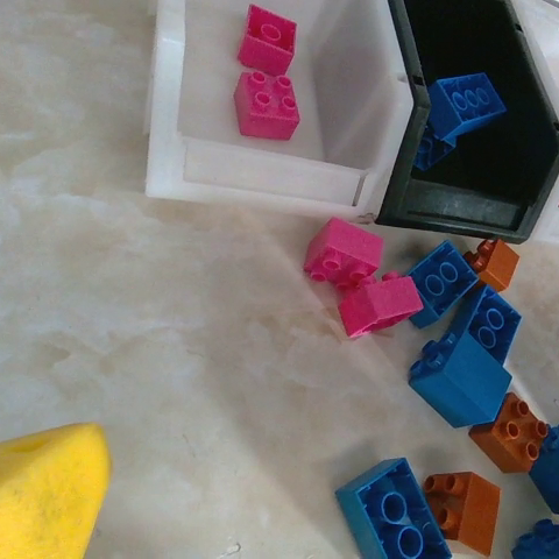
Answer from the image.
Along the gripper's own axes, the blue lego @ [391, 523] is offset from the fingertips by 2.5cm right, 11.4cm down and 6.7cm forward.
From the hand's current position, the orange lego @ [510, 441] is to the right.
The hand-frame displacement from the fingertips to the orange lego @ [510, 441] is 9.6cm right, 11.7cm down and 11.9cm forward.
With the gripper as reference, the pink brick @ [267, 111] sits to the left.
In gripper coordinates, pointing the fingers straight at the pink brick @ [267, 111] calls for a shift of 4.1cm left and 4.5cm up.
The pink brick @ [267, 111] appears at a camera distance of 26.3cm.
